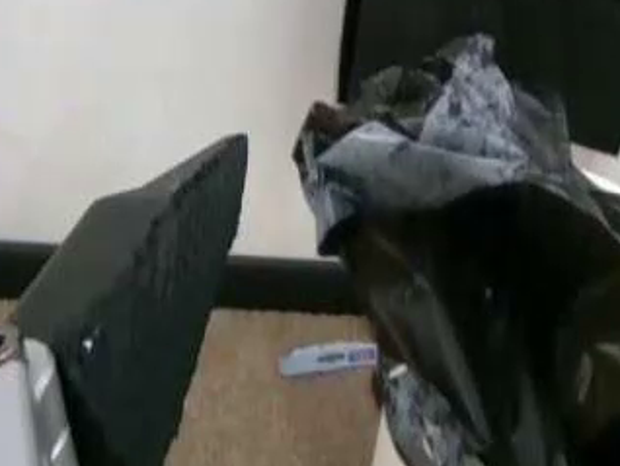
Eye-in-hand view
What is the depth value of the point at (359, 457)? A rough figure will do. Tell me briefly. Depth: 61 centimetres.
Is the distance from the camera to the point at (256, 387) greater than the distance to the point at (195, 28)? Answer yes or no. yes
Range to the point at (351, 174)? A rough figure will do. Tell me briefly. 34 centimetres, roughly.
What's the camera depth reading for the point at (297, 338)? A rough figure will do. Tell me briefly. Maybe 68 centimetres.
